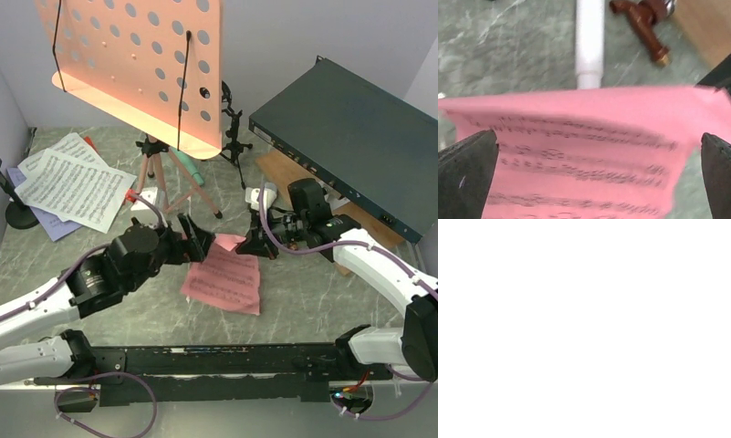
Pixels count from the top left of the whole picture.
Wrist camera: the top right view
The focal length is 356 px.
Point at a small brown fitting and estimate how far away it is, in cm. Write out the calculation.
Location: (643, 22)
Edge pixels: (636, 34), (675, 3)
Size in pixels = √((675 - 636)² + (34 - 3)²) = 50 px
True size ≈ 6.8 cm
Distance = focal length · true size / size in pixels = 356 · 6.8 / 50 = 48.4 cm
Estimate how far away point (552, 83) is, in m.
0.387
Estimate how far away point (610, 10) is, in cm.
45.6
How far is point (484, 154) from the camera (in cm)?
13.6
